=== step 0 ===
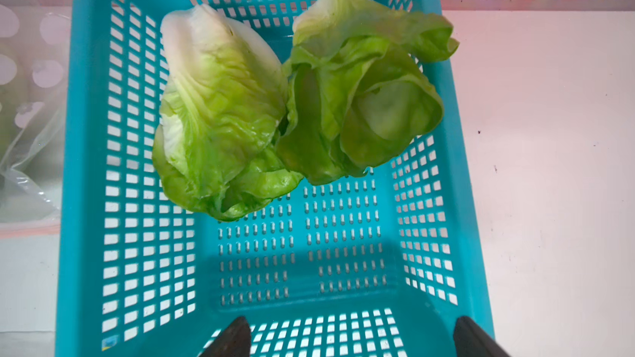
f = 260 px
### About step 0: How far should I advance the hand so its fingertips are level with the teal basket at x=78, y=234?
Around 70 millimeters.

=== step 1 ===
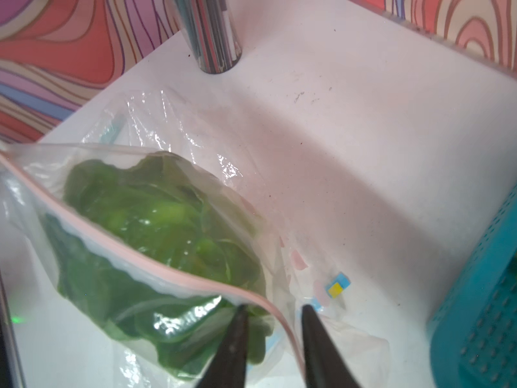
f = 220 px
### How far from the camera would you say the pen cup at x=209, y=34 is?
Around 334 millimeters.

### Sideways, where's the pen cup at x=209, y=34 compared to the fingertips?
102 millimeters to the left.

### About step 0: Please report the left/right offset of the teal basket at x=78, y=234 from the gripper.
178 millimeters to the left.

